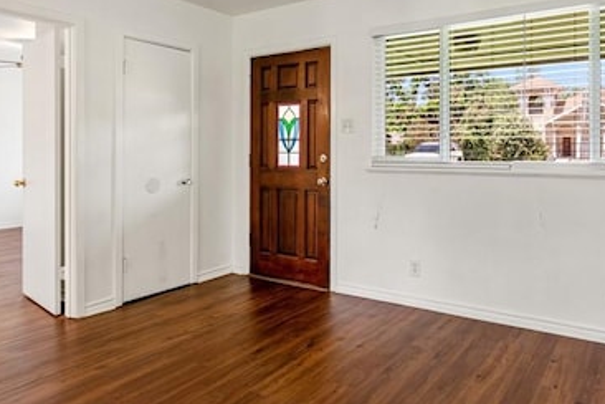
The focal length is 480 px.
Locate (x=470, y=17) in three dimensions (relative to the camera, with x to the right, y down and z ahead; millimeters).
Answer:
(1212, -1328, 3192)

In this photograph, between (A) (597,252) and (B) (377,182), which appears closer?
(A) (597,252)

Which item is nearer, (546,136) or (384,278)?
(546,136)

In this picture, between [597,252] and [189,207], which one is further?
[189,207]

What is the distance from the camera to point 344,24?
387 cm

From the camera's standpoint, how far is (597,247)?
2.84m

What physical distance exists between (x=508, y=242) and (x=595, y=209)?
608mm

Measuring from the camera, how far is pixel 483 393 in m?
2.42

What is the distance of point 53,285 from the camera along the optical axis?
385cm

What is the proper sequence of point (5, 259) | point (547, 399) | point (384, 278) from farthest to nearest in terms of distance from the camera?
point (5, 259) > point (384, 278) > point (547, 399)

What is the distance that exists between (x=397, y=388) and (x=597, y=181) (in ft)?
5.71

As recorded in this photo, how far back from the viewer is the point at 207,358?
3.00m

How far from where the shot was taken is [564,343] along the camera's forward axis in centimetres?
292

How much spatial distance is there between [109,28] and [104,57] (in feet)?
0.75

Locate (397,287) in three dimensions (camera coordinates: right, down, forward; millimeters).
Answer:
(771, 661, 3807)

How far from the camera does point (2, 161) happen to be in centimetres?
789

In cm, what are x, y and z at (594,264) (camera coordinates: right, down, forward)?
(185, 39, 286)

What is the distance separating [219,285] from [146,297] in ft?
1.99

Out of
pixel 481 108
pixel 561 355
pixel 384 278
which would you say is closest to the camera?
pixel 561 355

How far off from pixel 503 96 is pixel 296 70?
6.16ft

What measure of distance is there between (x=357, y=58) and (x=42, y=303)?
3125 millimetres

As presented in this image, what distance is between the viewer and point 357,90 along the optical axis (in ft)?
12.6

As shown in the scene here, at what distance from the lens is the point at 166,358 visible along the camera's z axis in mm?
3042
